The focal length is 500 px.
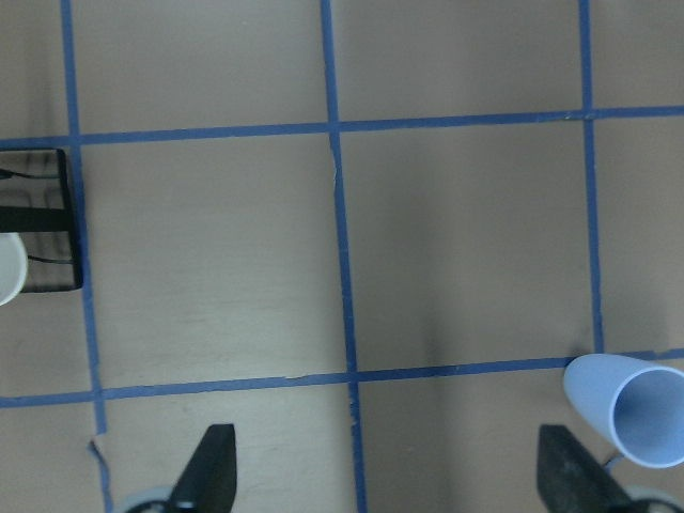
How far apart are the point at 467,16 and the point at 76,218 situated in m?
0.414

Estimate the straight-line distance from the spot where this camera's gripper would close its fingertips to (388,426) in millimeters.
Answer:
336

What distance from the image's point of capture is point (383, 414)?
0.478 metres

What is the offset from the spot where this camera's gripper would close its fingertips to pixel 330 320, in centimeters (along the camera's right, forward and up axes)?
(-2.6, 31.3, -0.1)

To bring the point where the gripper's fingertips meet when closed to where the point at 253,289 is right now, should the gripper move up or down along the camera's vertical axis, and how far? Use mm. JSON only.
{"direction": "up", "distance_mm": 28}

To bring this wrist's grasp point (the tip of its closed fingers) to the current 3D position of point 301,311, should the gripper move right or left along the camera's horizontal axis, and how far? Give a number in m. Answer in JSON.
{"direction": "left", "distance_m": 0.053}

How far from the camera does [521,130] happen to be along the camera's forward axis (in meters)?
0.474

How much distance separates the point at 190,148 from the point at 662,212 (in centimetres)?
45.7

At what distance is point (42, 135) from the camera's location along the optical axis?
0.458m

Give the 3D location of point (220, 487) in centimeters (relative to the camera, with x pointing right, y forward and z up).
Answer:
(-3.2, 12.9, -6.0)

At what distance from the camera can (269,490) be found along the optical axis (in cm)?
47.7

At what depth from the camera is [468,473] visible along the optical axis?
482mm

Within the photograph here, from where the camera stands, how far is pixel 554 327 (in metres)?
0.481

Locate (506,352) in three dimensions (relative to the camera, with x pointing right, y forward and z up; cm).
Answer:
(15.6, 48.0, -9.1)

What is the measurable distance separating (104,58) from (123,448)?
1.203ft

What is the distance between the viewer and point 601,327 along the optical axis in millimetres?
483

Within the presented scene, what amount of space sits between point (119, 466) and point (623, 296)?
0.512 m

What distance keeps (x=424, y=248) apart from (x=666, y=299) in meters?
0.244

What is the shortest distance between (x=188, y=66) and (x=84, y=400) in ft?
1.078

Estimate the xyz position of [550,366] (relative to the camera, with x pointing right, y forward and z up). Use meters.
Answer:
(0.200, 0.482, -0.105)

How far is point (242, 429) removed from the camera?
0.474 metres

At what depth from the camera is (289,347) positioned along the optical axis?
0.473 meters
